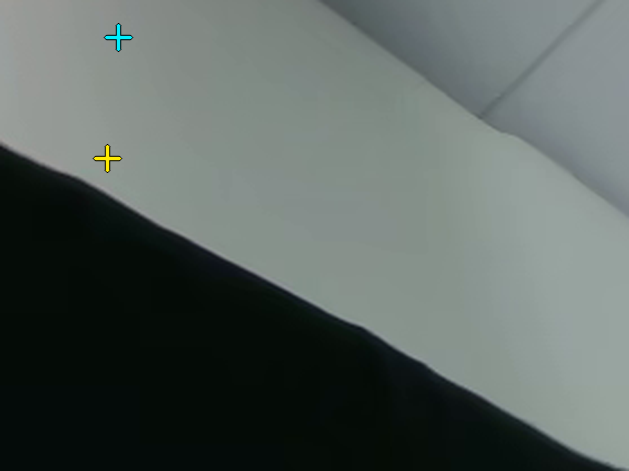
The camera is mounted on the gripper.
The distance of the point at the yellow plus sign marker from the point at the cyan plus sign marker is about 113 mm.
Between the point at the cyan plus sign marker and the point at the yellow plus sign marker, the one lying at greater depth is the point at the cyan plus sign marker.
